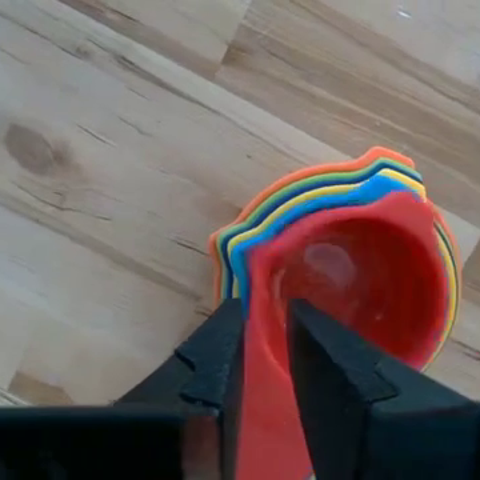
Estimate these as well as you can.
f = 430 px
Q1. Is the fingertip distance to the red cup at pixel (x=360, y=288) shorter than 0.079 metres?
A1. yep

